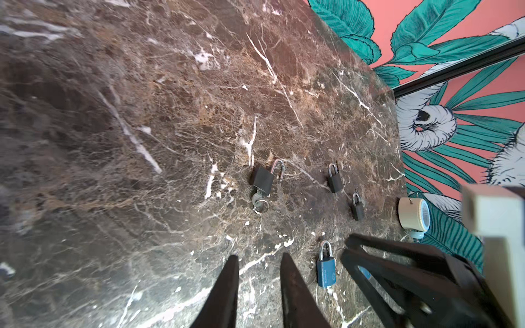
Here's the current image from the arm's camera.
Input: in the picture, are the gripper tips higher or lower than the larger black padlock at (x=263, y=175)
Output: Lower
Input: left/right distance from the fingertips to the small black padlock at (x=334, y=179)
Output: Right 15.0 cm
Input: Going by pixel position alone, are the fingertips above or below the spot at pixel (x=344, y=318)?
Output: Above
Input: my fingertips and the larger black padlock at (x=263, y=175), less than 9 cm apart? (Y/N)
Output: N
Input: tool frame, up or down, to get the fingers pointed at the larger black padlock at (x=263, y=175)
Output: Down
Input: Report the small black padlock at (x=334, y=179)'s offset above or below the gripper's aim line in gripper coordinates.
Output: Down 10.1 cm
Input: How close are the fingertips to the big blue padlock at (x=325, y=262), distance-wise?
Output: 25.1 cm
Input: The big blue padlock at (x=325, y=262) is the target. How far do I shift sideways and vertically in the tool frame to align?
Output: Right 11.2 cm, down 18.3 cm
